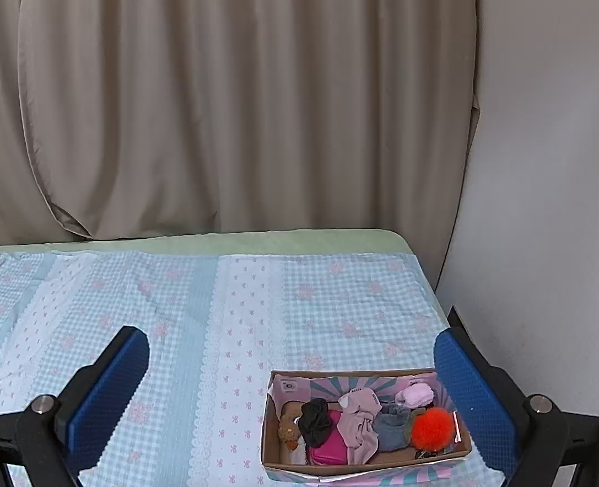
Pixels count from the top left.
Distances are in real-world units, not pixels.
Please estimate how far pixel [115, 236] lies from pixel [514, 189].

about 114.0 cm

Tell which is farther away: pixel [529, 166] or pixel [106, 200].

pixel [106, 200]

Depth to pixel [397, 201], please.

about 99.0 cm

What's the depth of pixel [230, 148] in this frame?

about 90.1 cm

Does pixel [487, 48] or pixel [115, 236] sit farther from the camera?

pixel [115, 236]

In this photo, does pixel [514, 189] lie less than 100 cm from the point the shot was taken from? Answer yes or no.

yes

